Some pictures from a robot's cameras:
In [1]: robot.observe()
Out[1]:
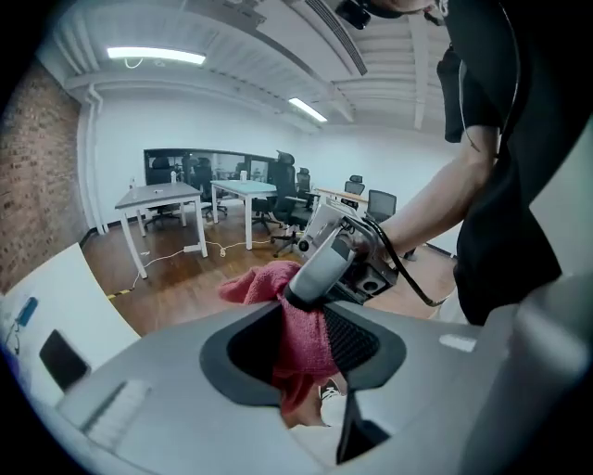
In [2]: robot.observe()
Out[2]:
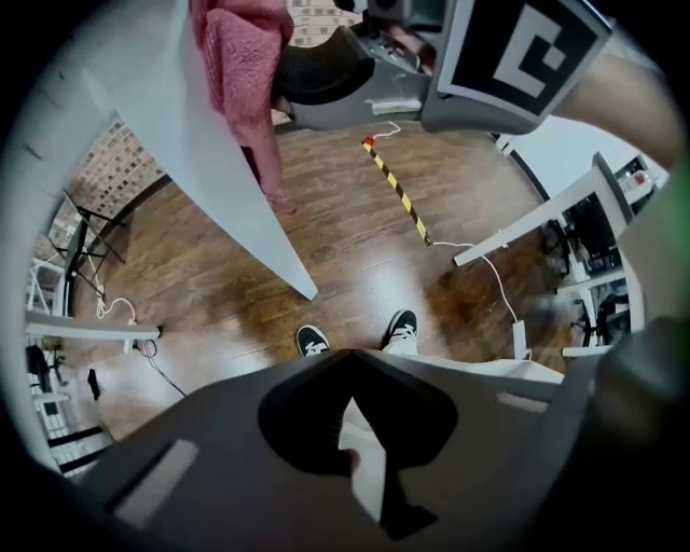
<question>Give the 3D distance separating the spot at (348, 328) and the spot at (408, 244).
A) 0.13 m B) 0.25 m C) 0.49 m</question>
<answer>C</answer>
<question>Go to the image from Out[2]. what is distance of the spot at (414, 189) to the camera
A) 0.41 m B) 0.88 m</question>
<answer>B</answer>
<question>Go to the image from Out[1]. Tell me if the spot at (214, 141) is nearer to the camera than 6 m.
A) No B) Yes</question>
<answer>B</answer>
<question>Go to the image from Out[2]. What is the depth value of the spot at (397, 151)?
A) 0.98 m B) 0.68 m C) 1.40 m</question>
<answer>A</answer>
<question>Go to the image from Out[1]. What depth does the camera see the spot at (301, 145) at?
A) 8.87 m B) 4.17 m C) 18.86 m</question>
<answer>B</answer>
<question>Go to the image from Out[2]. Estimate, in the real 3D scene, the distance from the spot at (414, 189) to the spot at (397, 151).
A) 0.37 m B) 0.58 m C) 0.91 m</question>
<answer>A</answer>
